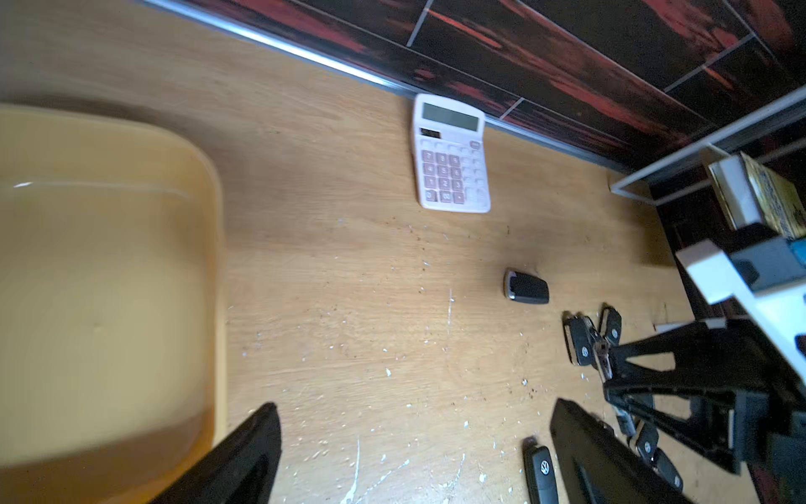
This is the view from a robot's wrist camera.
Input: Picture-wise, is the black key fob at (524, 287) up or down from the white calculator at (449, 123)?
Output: Down.
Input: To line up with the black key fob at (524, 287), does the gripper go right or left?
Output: Right.
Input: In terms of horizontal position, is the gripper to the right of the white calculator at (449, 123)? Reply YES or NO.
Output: NO.
